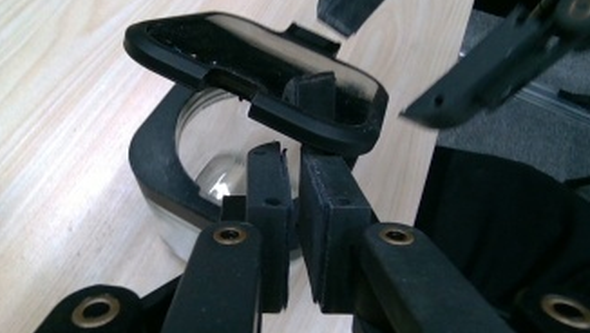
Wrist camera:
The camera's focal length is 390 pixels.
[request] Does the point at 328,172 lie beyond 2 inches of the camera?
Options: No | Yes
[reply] Yes
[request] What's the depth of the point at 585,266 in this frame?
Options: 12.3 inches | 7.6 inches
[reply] 12.3 inches
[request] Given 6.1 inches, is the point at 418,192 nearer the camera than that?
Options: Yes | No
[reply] No
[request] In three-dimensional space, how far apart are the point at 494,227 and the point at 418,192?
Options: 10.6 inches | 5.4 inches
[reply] 5.4 inches
